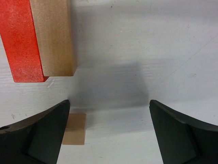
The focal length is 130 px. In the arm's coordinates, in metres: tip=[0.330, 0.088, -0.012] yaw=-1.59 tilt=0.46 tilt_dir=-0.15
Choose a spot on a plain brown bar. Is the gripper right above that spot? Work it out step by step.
Plain brown bar: at (52, 36)
Where the gripper would land: (110, 98)
Gap right in the picture: about -0.043 m
Gap up in the picture: about 0.069 m
Picture right, in the arm's axes = (cos(yaw), sin(yaw)) = (cos(-1.59), sin(-1.59)) = (-0.019, -1.000)
Picture up, in the arm's axes = (-sin(yaw), cos(yaw)) = (1.000, -0.019)
Move = gap right * picture right + gap up * picture up = -0.043 * (-0.019, -1.000) + 0.069 * (1.000, -0.019) = (0.070, 0.042) m
Goal = tip + move = (0.330, 0.088) + (0.070, 0.042) = (0.400, 0.130) m
Distance to move = sqrt(0.070^2 + 0.042^2) = 0.082 m
Lined up (within 0.02 m)? 0.082 >= 0.02, so no
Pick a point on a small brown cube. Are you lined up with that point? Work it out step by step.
Small brown cube: at (74, 129)
Where the gripper would land: (110, 98)
Gap right in the picture: about -0.039 m
Gap up in the picture: about -0.023 m
Picture right, in the arm's axes = (cos(yaw), sin(yaw)) = (cos(-1.59), sin(-1.59)) = (-0.019, -1.000)
Picture up, in the arm's axes = (-sin(yaw), cos(yaw)) = (1.000, -0.019)
Move = gap right * picture right + gap up * picture up = -0.039 * (-0.019, -1.000) + (-0.023) * (1.000, -0.019) = (-0.022, 0.039) m
Goal = tip + move = (0.330, 0.088) + (-0.022, 0.039) = (0.308, 0.127) m
Distance to move = sqrt((-0.022)^2 + 0.039^2) = 0.045 m
Lined up (within 0.02 m)? 0.045 >= 0.02, so no
